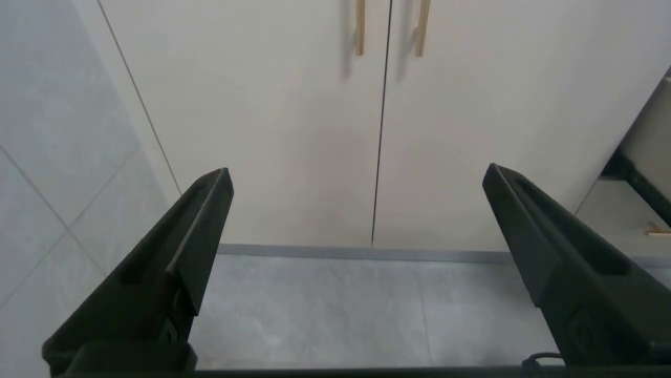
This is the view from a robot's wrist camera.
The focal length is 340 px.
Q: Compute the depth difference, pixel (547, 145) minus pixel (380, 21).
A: Pixel (547, 145) is 11.1 cm farther back.
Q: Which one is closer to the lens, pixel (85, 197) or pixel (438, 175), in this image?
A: The nearer one is pixel (85, 197).
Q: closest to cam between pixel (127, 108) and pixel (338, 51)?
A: Pixel (338, 51) is nearer the lens.
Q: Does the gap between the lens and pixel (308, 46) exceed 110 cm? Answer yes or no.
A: No.
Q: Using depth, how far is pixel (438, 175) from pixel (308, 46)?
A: 32.4 cm
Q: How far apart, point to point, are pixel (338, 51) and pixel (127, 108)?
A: Looks like 36.6 cm.
